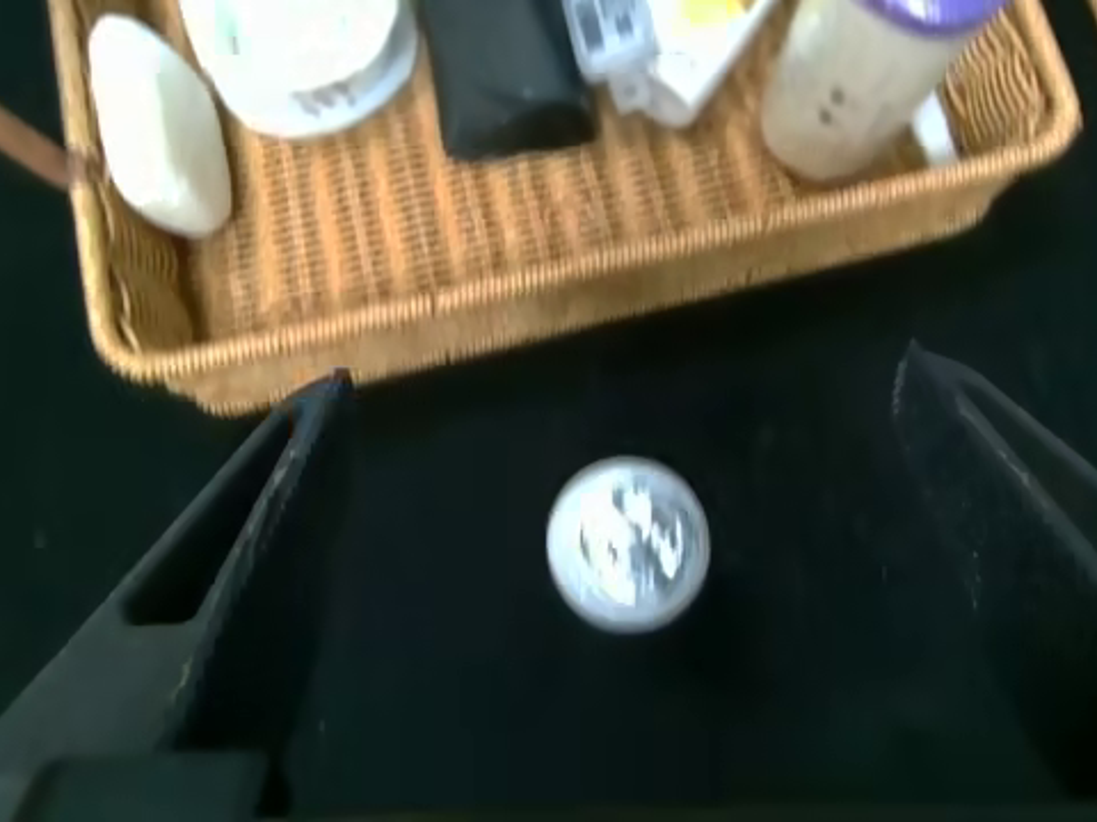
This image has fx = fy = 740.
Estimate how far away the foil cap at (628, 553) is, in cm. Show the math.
Real span ~ 4.5 cm
Endpoints: (628, 457), (628, 633)
Span in pixels = 633 - 457 = 176 px
Distance from the camera = focal length * real span / span in pixels = 740 * 4.5 / 176 = 18.9 cm
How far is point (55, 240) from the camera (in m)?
0.363
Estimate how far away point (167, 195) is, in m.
0.309
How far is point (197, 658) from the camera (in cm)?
7.2
